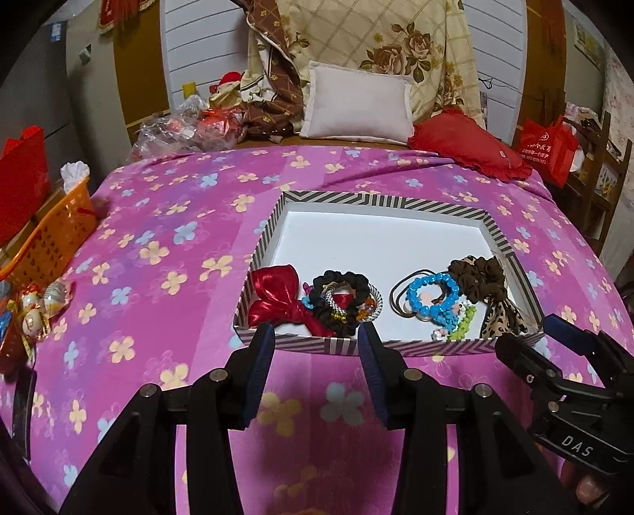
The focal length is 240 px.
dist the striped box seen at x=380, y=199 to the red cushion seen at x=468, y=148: 47.7 cm
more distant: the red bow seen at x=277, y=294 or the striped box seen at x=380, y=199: the striped box
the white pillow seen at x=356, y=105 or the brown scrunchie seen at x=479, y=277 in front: the brown scrunchie
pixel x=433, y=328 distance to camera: 22.1 cm
